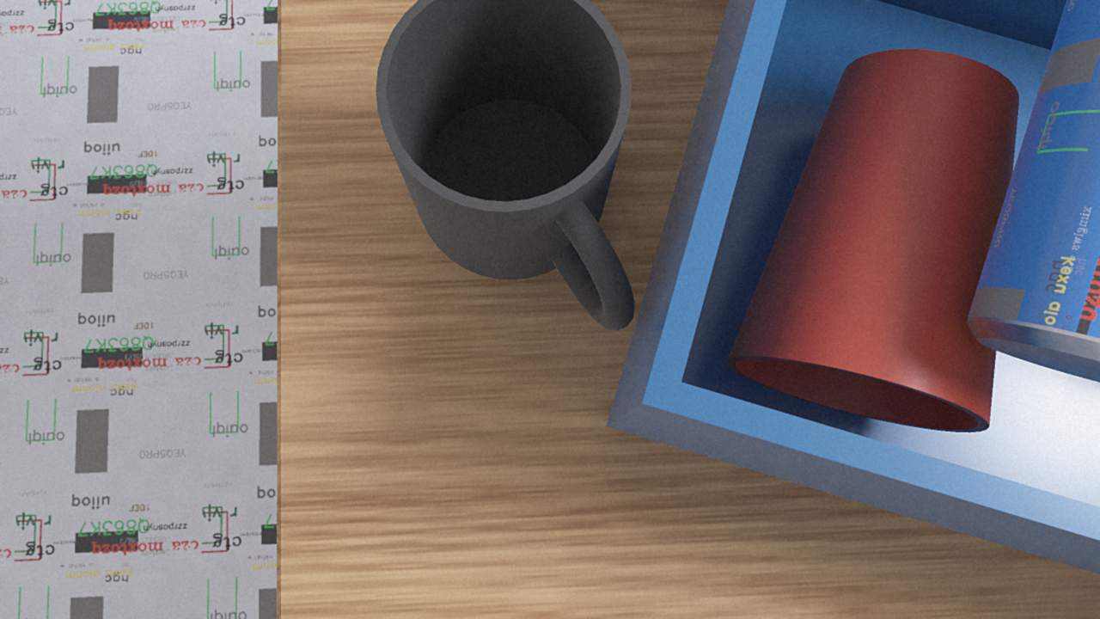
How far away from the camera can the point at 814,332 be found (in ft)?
0.977

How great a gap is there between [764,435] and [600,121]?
140mm

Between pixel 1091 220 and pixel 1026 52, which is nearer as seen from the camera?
pixel 1091 220

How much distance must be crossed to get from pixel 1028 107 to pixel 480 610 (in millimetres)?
284

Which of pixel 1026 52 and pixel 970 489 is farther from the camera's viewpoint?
pixel 1026 52

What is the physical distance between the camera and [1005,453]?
0.367m

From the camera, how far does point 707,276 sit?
0.256 m

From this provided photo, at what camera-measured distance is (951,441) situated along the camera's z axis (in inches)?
14.47

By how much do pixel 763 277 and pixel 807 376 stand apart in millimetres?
55

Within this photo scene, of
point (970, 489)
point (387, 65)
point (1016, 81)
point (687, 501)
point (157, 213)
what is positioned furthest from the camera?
point (157, 213)

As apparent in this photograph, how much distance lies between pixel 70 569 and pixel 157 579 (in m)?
0.093

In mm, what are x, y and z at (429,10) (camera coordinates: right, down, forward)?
(-36, -88, 293)

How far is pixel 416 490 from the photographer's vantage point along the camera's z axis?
364mm

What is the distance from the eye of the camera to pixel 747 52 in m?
0.267

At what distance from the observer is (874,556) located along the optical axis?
1.192 feet

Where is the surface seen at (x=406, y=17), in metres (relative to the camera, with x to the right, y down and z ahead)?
(-0.041, -0.084, 0.288)

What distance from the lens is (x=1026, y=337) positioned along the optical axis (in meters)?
0.258
